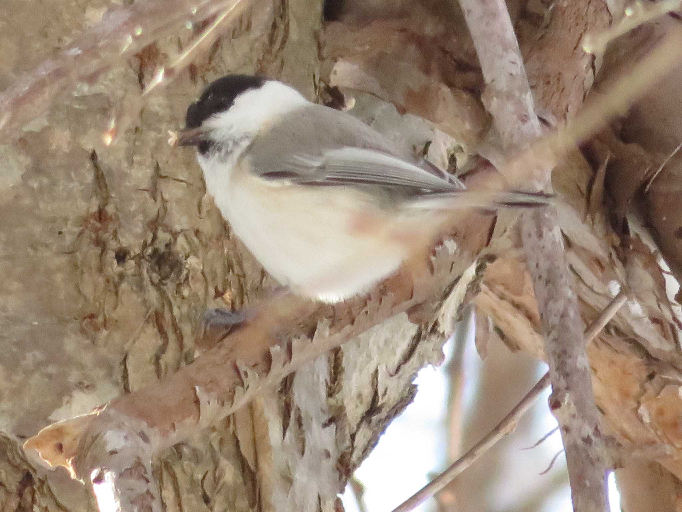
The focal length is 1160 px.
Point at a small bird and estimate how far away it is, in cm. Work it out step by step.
Pixel: (322, 186)
Opposite edges: (185, 129), (540, 205)
Span in pixels = sqrt((540 - 185)^2 + (205 - 129)^2) = 363 px
True span: about 10.4 cm
Depth = focal length * true span / span in pixels = 1160 * 10.4 / 363 = 33.2 cm
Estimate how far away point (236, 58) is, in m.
0.37
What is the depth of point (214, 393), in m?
0.28
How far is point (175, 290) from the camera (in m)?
0.34
